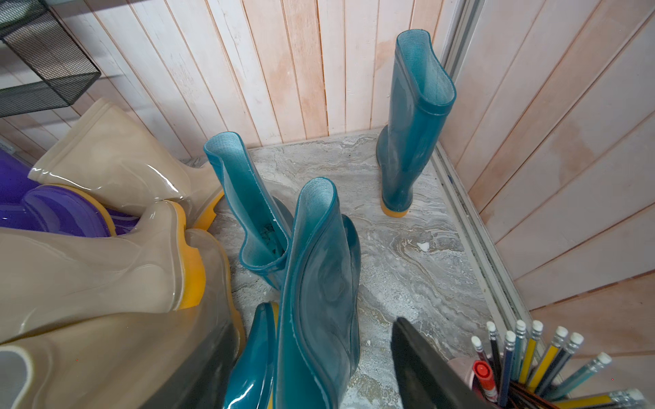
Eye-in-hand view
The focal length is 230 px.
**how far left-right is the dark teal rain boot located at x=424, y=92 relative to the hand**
0.128 metres right or so.

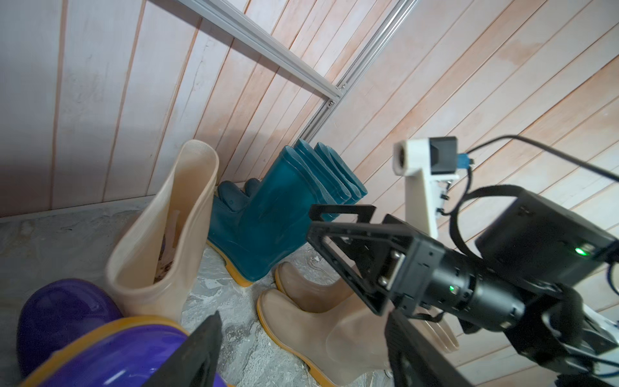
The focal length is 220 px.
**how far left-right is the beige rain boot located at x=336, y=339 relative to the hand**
0.060 metres right or so.

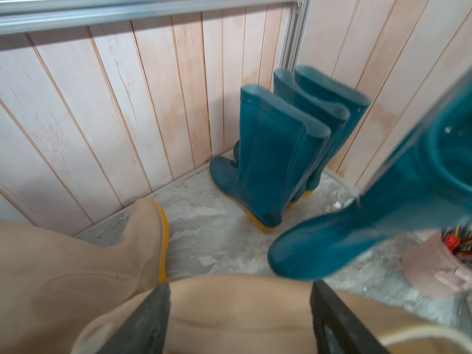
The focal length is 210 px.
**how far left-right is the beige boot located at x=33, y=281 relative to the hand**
0.221 metres left or so.

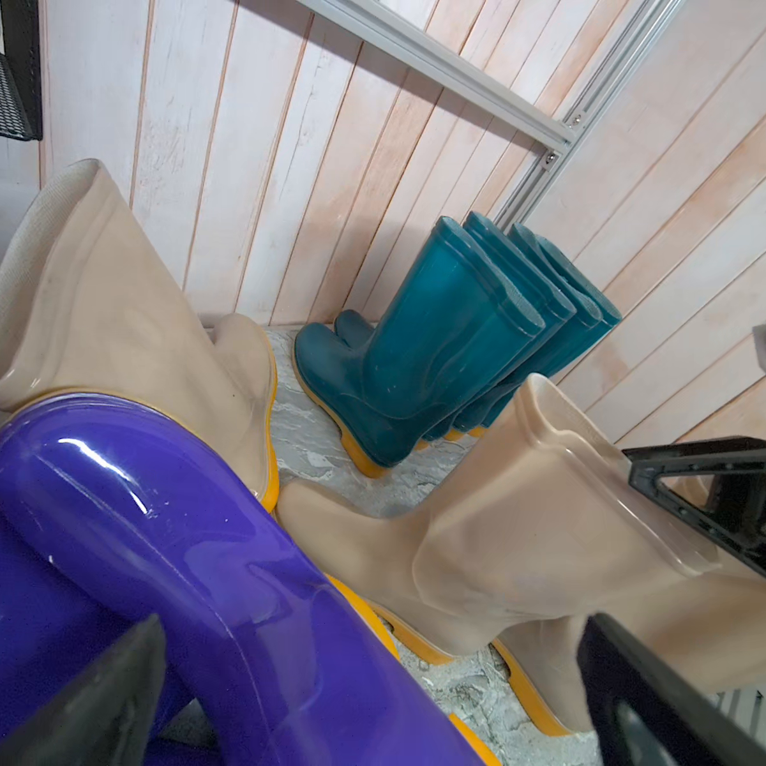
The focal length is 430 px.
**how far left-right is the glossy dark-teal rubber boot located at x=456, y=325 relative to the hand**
0.087 metres right or so.

